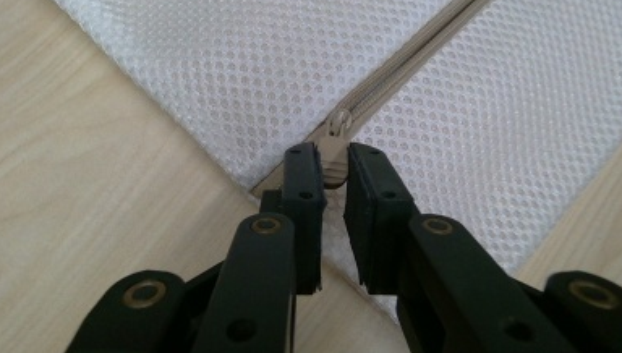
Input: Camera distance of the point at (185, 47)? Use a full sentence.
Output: The camera is separated from the point at (185, 47) by 13.4 cm.
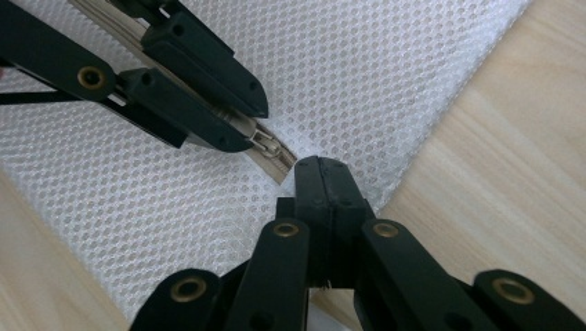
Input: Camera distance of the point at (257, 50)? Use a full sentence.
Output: The camera is separated from the point at (257, 50) by 12.9 cm.
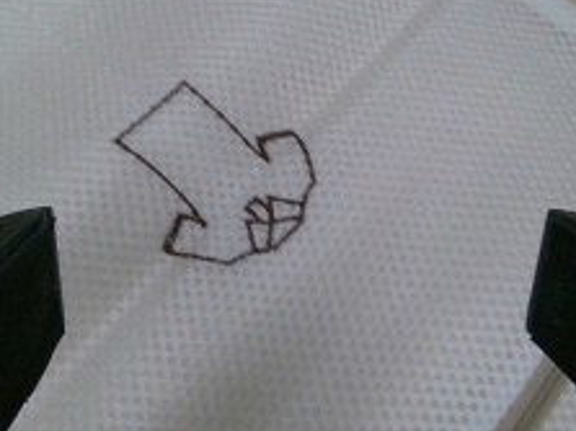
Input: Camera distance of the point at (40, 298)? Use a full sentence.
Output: The camera is separated from the point at (40, 298) by 8.7 cm.
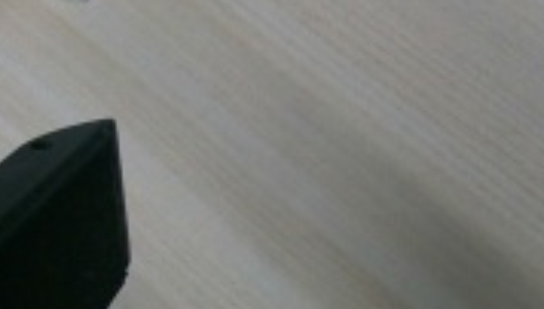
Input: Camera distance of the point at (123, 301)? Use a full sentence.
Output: The camera is separated from the point at (123, 301) by 16.7 cm.
